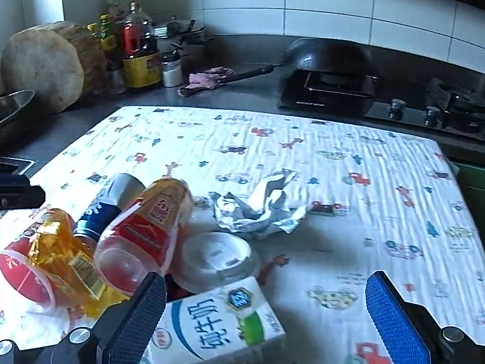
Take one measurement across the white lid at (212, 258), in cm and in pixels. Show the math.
Real span ≈ 7.8 cm
Edge pixels: (177, 269), (250, 248)
Apparent span = √((250 - 177)² + (269 - 248)²) = 76 px
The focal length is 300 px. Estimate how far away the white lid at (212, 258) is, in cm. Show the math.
Depth = focal length · real span / apparent span = 300 · 7.8 / 76 = 30.8 cm
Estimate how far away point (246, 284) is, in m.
0.252
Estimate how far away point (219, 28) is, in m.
1.052
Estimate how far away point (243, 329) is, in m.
0.218
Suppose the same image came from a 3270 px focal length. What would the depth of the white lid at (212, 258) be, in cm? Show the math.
Depth = focal length · real span / apparent span = 3270 · 7.8 / 76 = 335.6 cm
